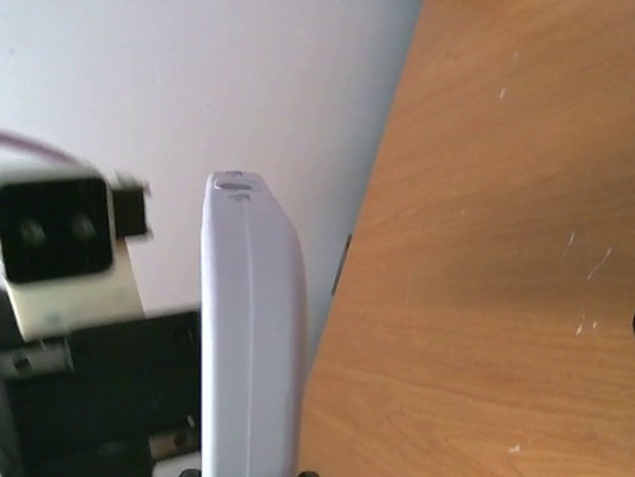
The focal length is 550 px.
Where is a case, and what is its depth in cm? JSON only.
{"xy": [247, 337], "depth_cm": 6.6}
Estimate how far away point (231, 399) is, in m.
0.066
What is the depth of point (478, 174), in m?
0.466
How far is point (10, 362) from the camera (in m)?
0.211
